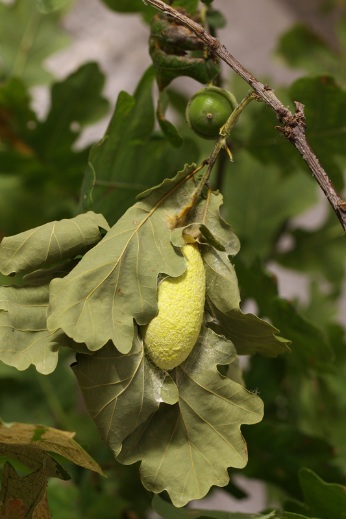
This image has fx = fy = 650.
measured distance the yellow cocoon surface texture at (177, 313) to the green acorn at (210, 111): 0.074 m
proximity winner the green acorn at (210, 111) vs the point at (251, 270): The green acorn at (210, 111)
the point at (190, 427) depth value: 0.225 m
the point at (251, 270)–the point at (190, 427) distance: 0.102 m
